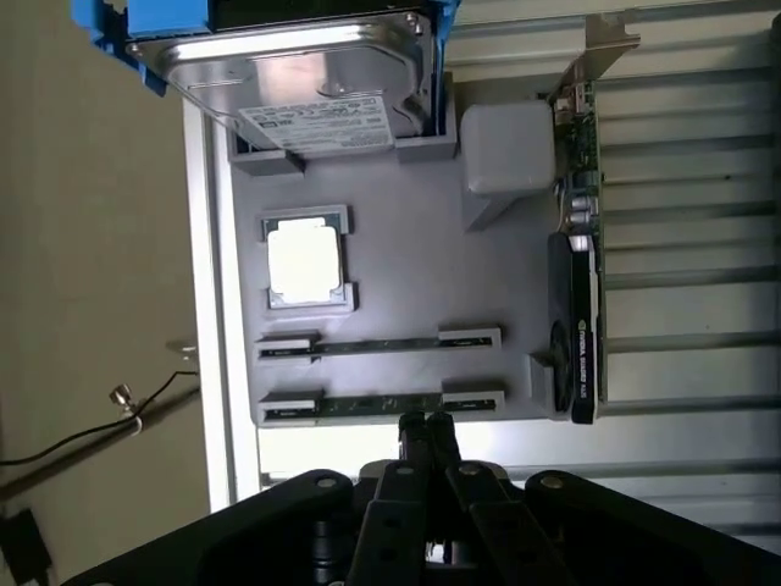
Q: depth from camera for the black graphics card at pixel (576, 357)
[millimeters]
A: ~220 millimeters.
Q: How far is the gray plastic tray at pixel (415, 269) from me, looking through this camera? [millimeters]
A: ~295 millimeters.
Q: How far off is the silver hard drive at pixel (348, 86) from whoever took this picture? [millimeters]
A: ~187 millimeters.
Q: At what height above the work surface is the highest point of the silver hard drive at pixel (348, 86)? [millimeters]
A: ~153 millimeters.
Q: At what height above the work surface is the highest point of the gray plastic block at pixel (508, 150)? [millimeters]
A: ~146 millimeters.
